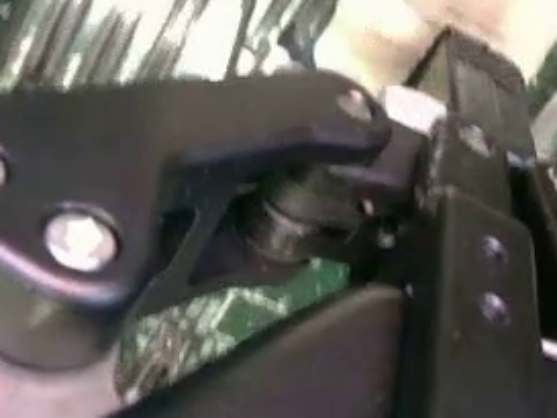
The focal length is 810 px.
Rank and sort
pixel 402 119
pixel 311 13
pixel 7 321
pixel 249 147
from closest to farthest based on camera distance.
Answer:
pixel 7 321 < pixel 249 147 < pixel 402 119 < pixel 311 13

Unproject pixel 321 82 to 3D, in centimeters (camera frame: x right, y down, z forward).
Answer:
(0.6, -1.8, 11.6)

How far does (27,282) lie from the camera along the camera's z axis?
71 mm

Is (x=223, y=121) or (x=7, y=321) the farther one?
(x=223, y=121)

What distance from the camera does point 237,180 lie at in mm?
102

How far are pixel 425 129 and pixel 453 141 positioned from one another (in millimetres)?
11

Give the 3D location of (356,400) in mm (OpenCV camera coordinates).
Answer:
(7, 18, 76)

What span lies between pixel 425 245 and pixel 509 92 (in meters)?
0.067

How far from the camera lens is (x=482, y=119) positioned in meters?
0.139

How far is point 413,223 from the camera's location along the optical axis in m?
0.108

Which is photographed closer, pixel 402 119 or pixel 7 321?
pixel 7 321

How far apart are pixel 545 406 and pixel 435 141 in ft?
0.177

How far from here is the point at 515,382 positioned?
0.076 m

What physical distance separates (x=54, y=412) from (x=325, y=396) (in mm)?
23

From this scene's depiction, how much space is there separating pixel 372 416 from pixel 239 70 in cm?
11.1

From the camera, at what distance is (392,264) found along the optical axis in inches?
4.19

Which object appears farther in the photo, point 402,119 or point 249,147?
point 402,119

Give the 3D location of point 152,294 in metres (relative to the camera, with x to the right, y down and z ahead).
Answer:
(-0.015, 0.010, 0.104)

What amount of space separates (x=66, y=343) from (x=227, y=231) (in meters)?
0.043

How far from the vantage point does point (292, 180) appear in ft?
0.363

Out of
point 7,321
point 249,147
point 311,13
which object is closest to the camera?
point 7,321

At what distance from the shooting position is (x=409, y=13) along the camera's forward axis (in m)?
0.160

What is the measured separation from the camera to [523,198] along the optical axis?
0.123m
